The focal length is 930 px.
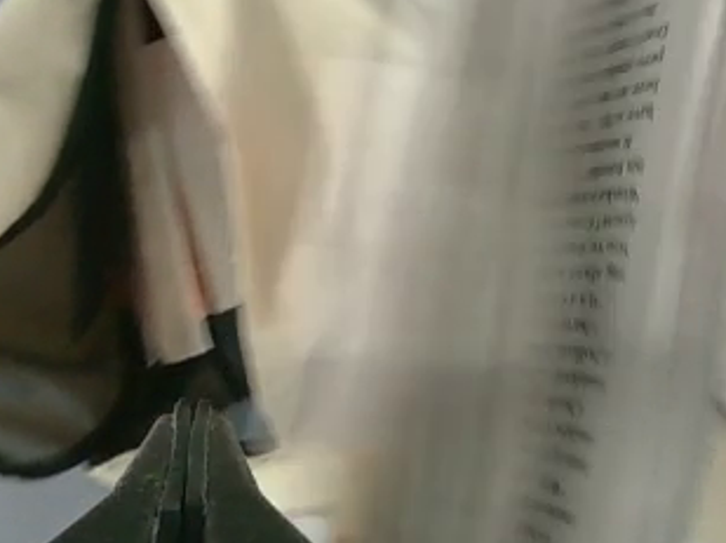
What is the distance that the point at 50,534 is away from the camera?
0.89 m

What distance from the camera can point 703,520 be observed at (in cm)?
32.4

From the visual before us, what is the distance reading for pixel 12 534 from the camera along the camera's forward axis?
33.96 inches

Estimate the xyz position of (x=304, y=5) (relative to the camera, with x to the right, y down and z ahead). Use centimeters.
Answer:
(-2.3, -10.3, 36.1)

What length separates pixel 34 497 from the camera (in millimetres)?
870

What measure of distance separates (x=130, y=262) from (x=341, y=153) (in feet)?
0.56

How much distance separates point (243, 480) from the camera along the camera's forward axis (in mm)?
107

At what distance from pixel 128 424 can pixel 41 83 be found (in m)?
0.20

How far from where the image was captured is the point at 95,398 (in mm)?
475

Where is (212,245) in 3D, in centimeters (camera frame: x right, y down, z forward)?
(-7.3, -1.3, 44.3)

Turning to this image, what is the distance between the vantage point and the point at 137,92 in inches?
17.06

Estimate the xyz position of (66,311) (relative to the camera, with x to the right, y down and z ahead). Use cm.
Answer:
(-15.4, 2.1, 46.5)

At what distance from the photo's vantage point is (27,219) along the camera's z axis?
36.3 cm

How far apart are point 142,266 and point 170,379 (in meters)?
0.07

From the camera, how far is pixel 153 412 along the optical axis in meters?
0.50
